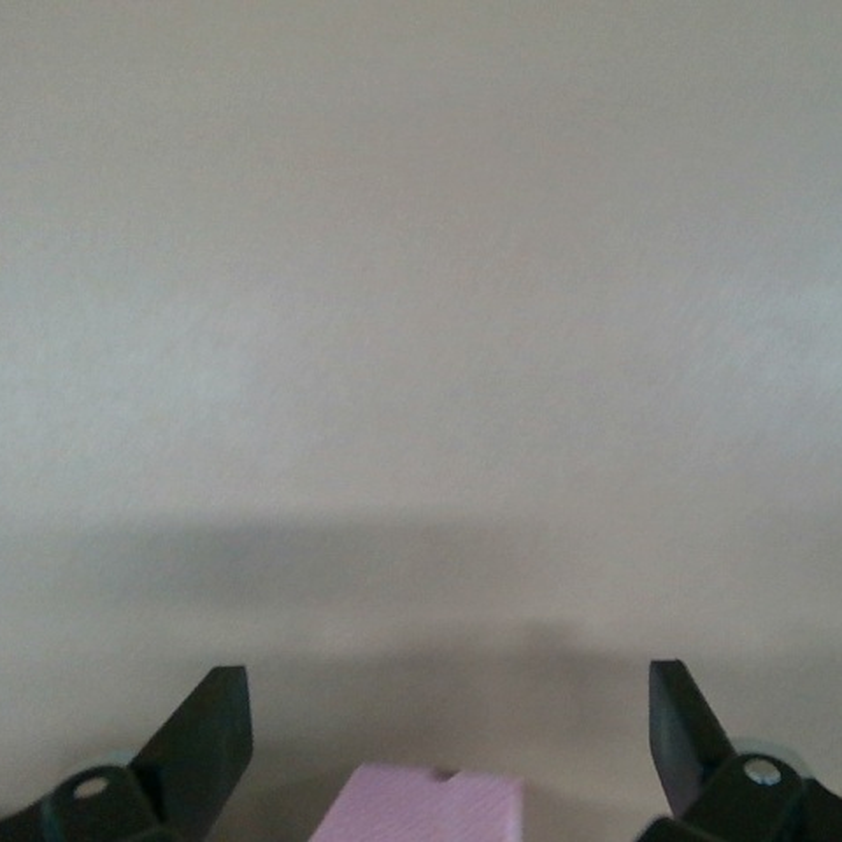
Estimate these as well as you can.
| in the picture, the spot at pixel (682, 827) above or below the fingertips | Below |
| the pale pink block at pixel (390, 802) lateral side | Left |
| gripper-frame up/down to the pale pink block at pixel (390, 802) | 8 cm down |
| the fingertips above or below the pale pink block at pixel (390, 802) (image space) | Above |
